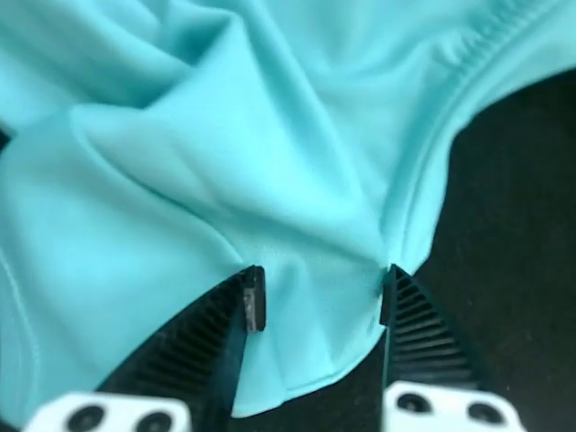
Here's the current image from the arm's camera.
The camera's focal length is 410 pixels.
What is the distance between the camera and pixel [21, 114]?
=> Somewhere near 128 mm.
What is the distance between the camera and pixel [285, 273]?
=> Somewhere near 141 mm.
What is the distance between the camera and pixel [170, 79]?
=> Somewhere near 130 mm.
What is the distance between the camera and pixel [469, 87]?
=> Somewhere near 135 mm.
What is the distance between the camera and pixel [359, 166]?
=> Somewhere near 142 mm.
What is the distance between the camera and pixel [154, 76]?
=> Somewhere near 129 mm.
